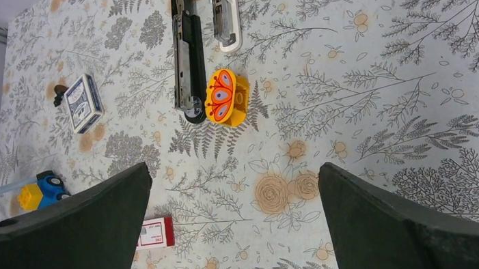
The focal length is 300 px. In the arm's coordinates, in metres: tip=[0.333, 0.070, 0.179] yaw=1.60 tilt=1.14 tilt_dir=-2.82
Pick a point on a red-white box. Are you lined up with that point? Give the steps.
Red-white box: pixel (156, 233)
Going straight down, the gripper lands at: (328, 176)
Error right in the image ≈ -0.222 m
Error up in the image ≈ -0.070 m
Image right, in the arm's axes = (cos(yaw), sin(yaw)) = (cos(1.60), sin(1.60)) = (-0.029, 1.000)
Image up, in the arm's axes = (-sin(yaw), cos(yaw)) = (-1.000, -0.029)
Move = error right * image right + error up * image up = -0.222 * (-0.029, 1.000) + (-0.070) * (-1.000, -0.029) = (0.076, -0.220) m
Target = tip + move = (0.333, 0.070) + (0.076, -0.220) = (0.409, -0.150) m
Distance to move = sqrt(0.076^2 + (-0.220)^2) = 0.233 m
Lined up (within 0.02 m)? 0.233 >= 0.02, so no
